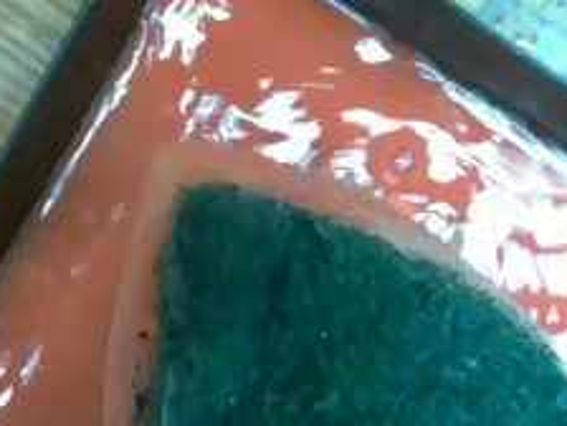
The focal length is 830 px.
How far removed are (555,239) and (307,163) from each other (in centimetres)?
7.7

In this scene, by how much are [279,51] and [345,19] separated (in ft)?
0.067

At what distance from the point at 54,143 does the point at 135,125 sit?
0.024 m

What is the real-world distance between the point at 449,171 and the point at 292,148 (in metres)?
0.046

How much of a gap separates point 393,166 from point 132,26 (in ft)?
0.272

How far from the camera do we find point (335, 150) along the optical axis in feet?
0.788

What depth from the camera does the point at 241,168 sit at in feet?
0.786

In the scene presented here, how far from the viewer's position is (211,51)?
0.236 m

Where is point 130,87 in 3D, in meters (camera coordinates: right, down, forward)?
(-0.043, -0.035, 0.235)

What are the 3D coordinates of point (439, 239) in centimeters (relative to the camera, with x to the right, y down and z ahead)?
(4.5, 0.8, 24.4)

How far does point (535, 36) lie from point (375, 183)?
63 mm

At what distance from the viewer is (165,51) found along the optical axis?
235mm

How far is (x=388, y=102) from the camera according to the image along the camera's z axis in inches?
9.44

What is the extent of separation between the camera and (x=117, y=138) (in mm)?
236

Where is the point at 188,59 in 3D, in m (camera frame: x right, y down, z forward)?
(-0.027, -0.042, 0.236)

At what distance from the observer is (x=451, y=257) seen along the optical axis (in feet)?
0.801

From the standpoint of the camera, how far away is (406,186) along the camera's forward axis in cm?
24.2

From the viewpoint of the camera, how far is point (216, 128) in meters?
0.238
